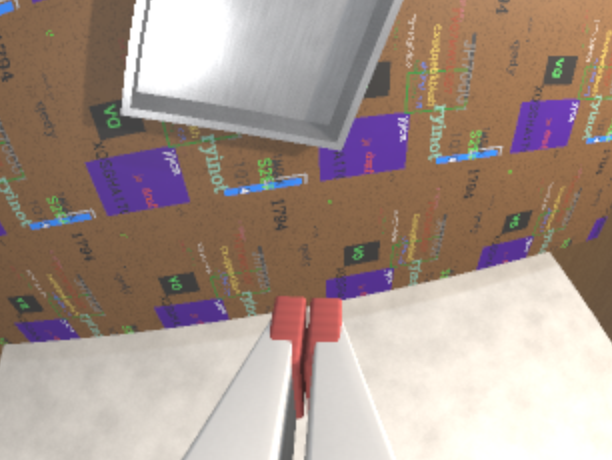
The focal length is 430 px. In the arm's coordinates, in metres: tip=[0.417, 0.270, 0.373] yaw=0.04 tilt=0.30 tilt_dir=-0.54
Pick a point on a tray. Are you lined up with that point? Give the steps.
Tray: at (263, 7)
Spot straight below the gripper: (246, 11)
Error right in the picture ≈ 0.013 m
Error up in the picture ≈ 0.001 m
Picture right, in the arm's axes = (cos(yaw), sin(yaw)) = (cos(0.04), sin(0.04)) = (0.999, 0.040)
Picture up, in the arm's axes = (-sin(yaw), cos(yaw)) = (-0.040, 0.999)
Move = error right × picture right + error up × picture up = 0.013 × (0.999, 0.040) + 0.001 × (-0.040, 0.999) = (0.013, 0.002) m
New position = tip + move = (0.417, 0.270) + (0.013, 0.002) = (0.430, 0.272) m
Length of the move = √(0.013² + 0.002²) = 0.013 m
Lined up (within 0.02 m)? 0.013 < 0.02, so yes
